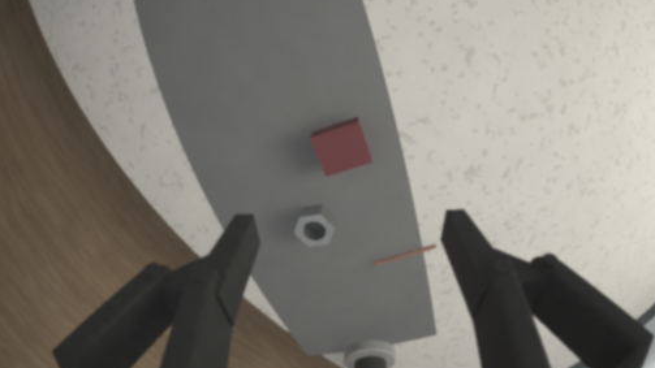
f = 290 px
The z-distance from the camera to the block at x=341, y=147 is 0.26 meters.
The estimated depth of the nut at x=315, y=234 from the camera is 0.31 meters.
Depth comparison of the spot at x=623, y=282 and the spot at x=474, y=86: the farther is the spot at x=623, y=282.
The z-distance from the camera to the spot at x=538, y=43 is 0.21 meters.
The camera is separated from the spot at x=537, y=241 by 0.31 meters.
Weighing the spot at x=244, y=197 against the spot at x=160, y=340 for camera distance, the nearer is the spot at x=244, y=197.
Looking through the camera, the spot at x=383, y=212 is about 0.31 meters away.
